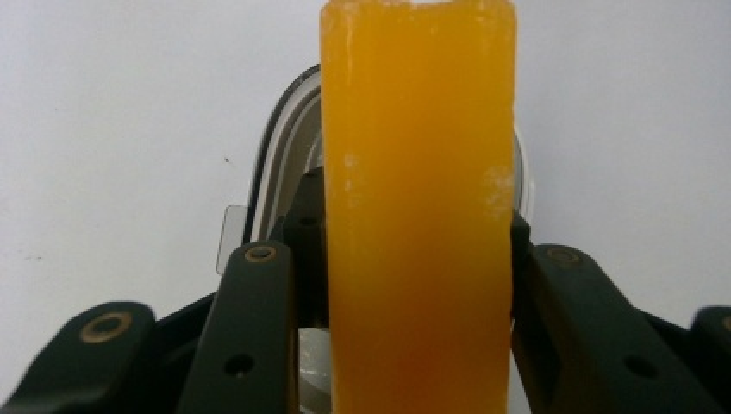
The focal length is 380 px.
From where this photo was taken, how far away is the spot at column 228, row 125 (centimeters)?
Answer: 17.4 centimeters
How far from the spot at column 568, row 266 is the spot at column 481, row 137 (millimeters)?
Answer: 31 millimeters
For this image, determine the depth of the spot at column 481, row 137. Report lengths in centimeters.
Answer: 7.1 centimeters
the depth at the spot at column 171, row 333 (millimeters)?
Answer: 68 millimeters
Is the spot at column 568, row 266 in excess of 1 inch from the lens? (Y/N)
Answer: Y
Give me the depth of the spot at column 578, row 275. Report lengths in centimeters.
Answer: 7.0 centimeters
